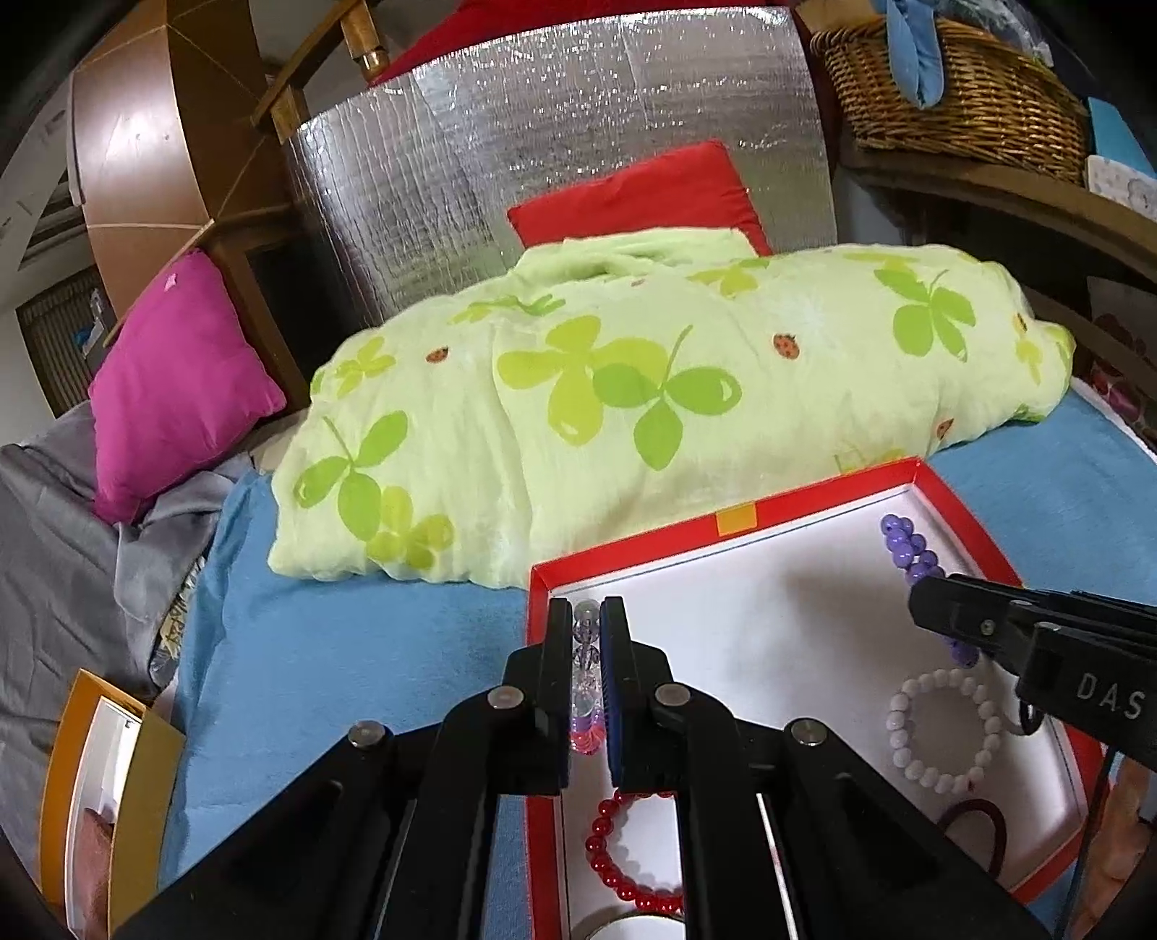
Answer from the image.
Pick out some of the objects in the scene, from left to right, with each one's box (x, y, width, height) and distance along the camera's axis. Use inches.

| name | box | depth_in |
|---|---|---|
| green floral pillow | [270, 229, 803, 357] | 10.6 |
| red pillow | [508, 140, 264, 115] | 23.5 |
| red and white box | [527, 458, 575, 482] | 8.6 |

